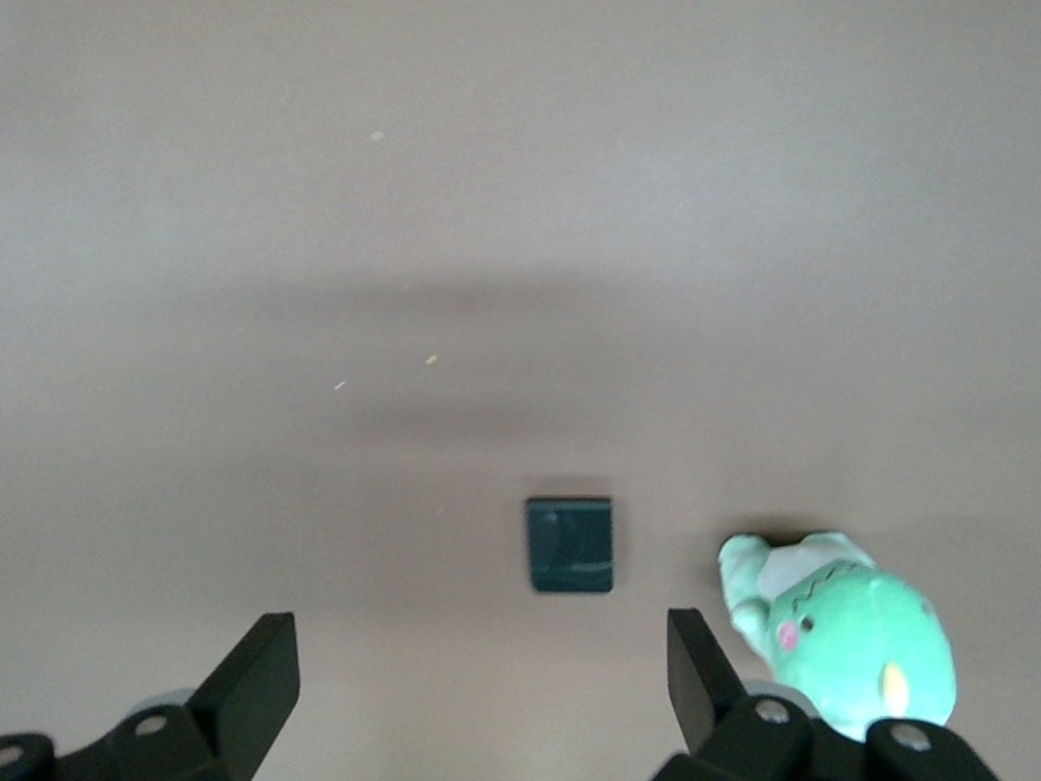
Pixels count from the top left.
> depth of the green plush dinosaur
Use m.
Somewhere near 0.363 meters.
> How much is the width of the green plush dinosaur (m)?
0.089 meters or so.
> What's the biggest dimension of the green plush dinosaur (m)?
close to 0.188 meters
